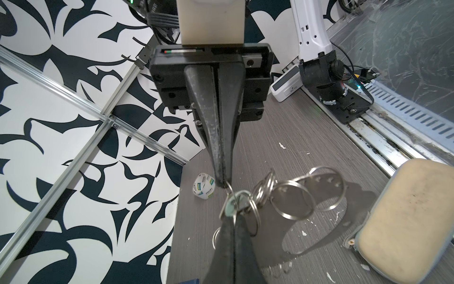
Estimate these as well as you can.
Operator: Before grasping the beige case @ (402, 240), should you move the gripper right? (Y/N)
Robot: Y
Operator: Looking at this photo, what's the depth of the beige case @ (402, 240)?
Robot: 0.223 metres
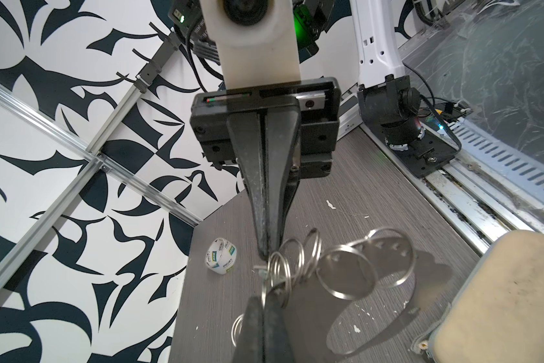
Operator: Before grasping the beige case @ (496, 343), should you move the gripper right? (Y/N)
Robot: Y
Operator: Looking at this photo, what's the depth of the beige case @ (496, 343)?
Robot: 0.214 metres
